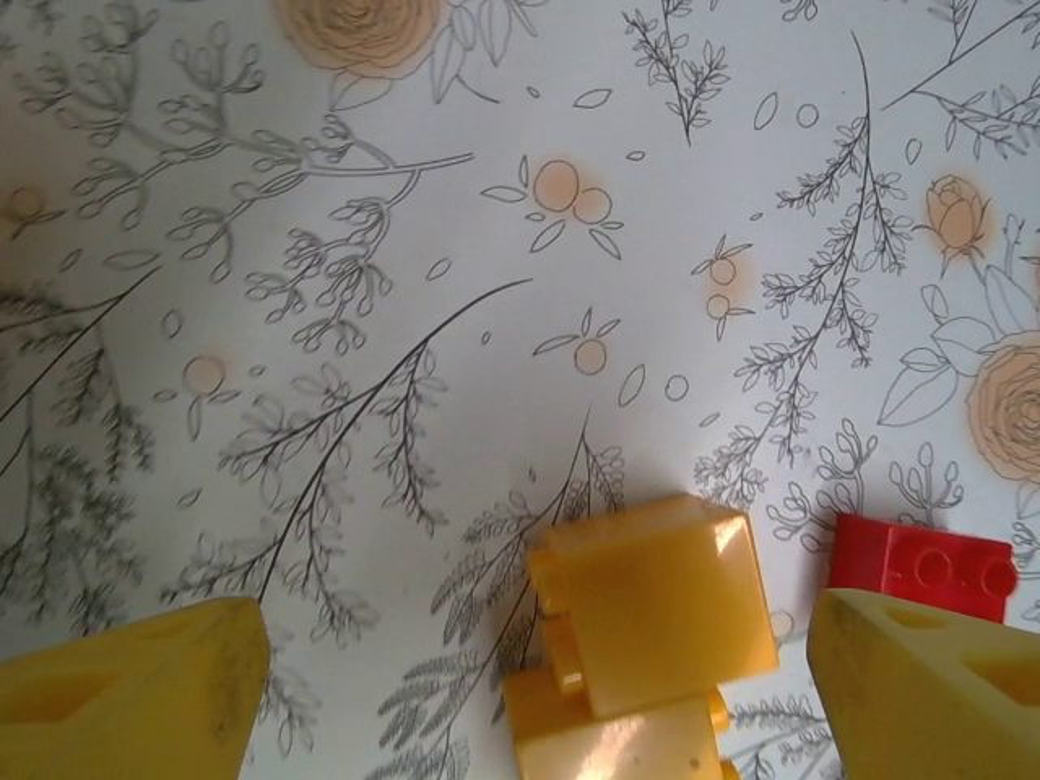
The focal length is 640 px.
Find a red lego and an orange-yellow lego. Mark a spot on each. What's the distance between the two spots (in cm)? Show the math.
Red lego: at (944, 569), depth ~ 13.8 cm
Orange-yellow lego: at (652, 597), depth ~ 12.2 cm
Offset in the image plane ~ 6.8 cm
Depth offset = 13.8 - 12.2 = 1.6 cm
Distance = sqrt(offset in the image plane**2 + depth offset**2) = sqrt(6.8**2 + 1.6**2) = 7.0 cm
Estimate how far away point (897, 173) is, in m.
0.165
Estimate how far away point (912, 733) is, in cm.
7.1
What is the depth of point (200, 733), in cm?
7.7
